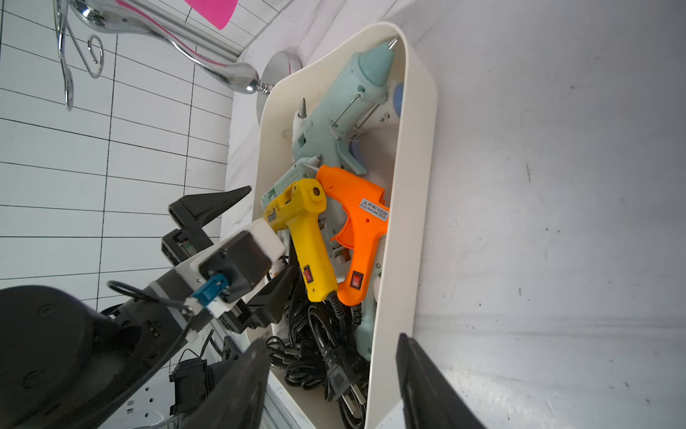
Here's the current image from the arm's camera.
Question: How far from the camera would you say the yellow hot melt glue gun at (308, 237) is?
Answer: 20.9 cm from the camera.

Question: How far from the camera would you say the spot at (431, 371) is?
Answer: 7.3 cm from the camera.

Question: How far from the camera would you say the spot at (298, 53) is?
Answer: 45.6 cm from the camera.

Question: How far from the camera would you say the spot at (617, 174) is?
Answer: 15.3 cm from the camera.

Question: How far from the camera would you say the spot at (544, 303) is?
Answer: 17.4 cm from the camera.

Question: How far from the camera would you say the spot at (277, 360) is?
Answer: 28.7 cm from the camera.

